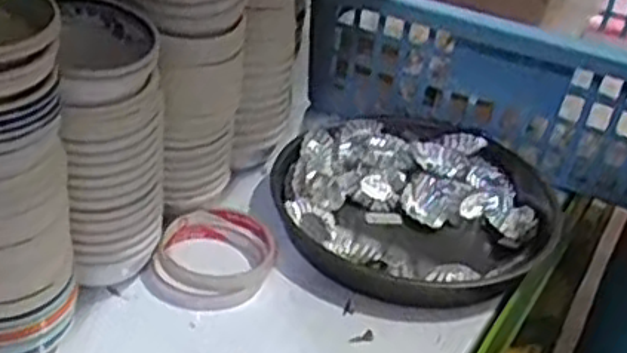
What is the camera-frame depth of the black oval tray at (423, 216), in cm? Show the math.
Edges: (269, 186), (562, 227)
Physical size across the line of sight: about 23.4 cm
Size in the image = sqrt((562 - 269)^2 + (227 - 186)^2) = 296 px
Focal length: about 880 px
Distance = focal length * physical size / size in the image = 880 * 23.4 / 296 = 69.6 cm
